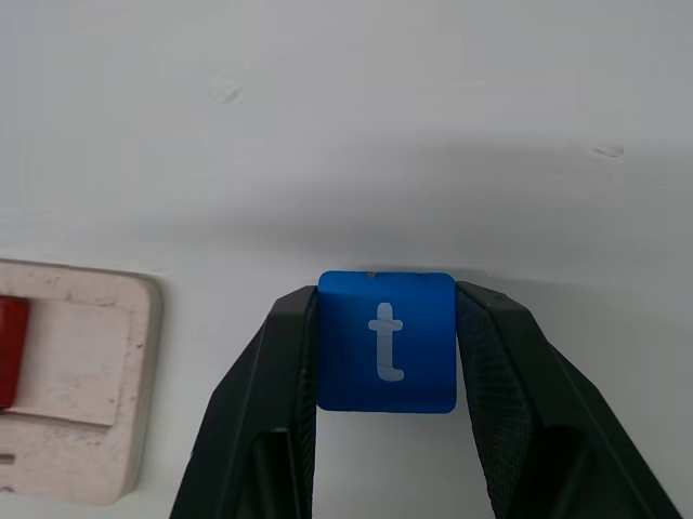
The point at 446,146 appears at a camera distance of 5.2 inches.
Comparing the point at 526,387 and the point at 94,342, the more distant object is the point at 94,342.
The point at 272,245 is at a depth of 5.2 inches.
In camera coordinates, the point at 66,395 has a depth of 5.1 inches.
